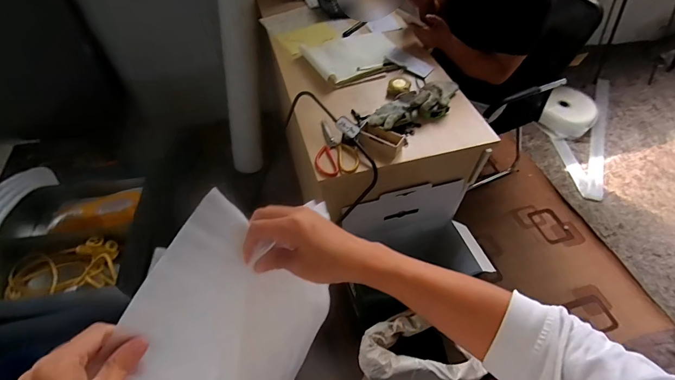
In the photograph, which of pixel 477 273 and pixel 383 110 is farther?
pixel 477 273

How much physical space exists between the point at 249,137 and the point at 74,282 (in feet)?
2.918

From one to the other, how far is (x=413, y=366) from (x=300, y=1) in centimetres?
137.1

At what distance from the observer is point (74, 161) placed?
1.430 meters

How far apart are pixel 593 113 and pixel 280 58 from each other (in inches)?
76.43

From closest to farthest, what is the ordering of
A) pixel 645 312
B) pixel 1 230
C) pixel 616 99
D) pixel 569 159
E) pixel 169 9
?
1. pixel 1 230
2. pixel 645 312
3. pixel 169 9
4. pixel 569 159
5. pixel 616 99

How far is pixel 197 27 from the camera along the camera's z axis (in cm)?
160.7

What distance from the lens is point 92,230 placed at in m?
1.043

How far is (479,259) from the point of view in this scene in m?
1.116

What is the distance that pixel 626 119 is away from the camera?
82.79 inches

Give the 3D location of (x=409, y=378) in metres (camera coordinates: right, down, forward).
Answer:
(0.188, 0.490, 0.899)

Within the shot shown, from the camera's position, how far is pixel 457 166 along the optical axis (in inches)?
37.17

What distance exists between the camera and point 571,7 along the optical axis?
3.976 ft

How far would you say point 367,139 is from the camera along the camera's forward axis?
85.7cm

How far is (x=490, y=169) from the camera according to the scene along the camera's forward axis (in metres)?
1.778

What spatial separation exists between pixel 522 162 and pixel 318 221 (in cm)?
178.8

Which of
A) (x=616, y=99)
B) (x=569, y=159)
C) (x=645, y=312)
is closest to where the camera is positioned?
(x=645, y=312)

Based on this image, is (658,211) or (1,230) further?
(658,211)

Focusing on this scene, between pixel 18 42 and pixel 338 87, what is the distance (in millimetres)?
1335

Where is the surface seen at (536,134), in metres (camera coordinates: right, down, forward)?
(1.139, -0.318, 1.970)

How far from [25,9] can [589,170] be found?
2.638 meters

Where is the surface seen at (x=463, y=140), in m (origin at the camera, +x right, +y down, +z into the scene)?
(0.330, -0.128, 0.901)

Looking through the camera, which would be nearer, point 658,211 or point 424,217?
point 424,217
